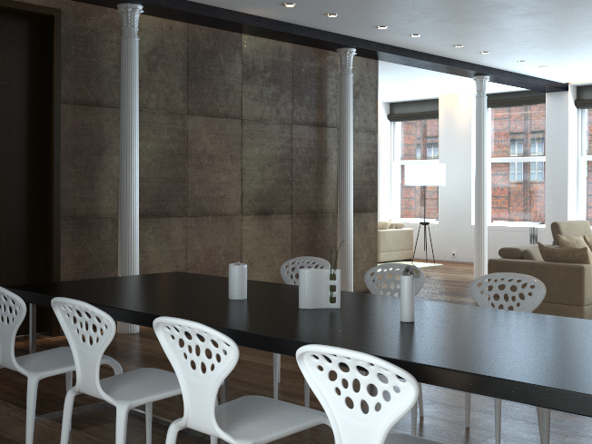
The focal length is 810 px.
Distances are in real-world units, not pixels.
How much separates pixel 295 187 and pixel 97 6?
9.85ft

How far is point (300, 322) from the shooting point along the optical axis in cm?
324

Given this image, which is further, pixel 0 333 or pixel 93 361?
pixel 0 333

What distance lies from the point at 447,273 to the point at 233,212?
16.6 ft

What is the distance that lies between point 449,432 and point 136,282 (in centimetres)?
190

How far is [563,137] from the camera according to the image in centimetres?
1295

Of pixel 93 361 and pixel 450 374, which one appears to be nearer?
pixel 450 374

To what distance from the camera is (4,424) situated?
4375 mm

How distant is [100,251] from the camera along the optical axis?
724 centimetres

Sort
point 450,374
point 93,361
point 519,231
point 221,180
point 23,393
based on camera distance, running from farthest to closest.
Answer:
1. point 519,231
2. point 221,180
3. point 23,393
4. point 93,361
5. point 450,374

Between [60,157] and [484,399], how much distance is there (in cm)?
409

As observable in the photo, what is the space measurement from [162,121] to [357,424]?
5.79 meters

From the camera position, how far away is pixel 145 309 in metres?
3.59

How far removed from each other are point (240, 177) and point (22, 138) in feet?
7.64

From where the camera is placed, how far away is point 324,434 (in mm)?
4209

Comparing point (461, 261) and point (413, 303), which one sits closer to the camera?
point (413, 303)

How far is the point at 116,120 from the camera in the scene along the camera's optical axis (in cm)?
731

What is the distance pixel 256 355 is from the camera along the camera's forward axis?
6199mm

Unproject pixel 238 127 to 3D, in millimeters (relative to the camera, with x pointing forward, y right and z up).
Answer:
(8366, -601, 986)

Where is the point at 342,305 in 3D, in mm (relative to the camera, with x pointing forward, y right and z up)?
(3724, 215, -383)

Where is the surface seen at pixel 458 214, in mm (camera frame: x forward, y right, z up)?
(14374, 2898, 133)

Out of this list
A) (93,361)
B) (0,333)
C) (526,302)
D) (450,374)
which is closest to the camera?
(450,374)

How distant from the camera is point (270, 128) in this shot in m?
8.70
